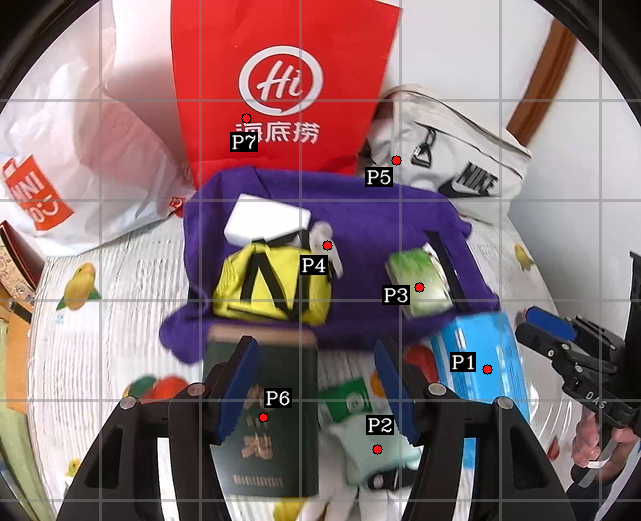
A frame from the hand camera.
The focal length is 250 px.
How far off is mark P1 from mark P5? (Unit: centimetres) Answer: Roughly 29.6 centimeters.
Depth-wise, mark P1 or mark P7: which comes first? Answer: Mark P1 sits closer.
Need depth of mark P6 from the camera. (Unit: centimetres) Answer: Depth: 13.3 centimeters.
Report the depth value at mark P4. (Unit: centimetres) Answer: 24.1 centimeters.
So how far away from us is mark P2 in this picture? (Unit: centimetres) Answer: The depth is 16.3 centimeters.
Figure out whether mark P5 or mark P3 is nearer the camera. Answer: That's mark P3.
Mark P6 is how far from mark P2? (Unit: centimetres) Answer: Estimated: 10.4 centimeters.
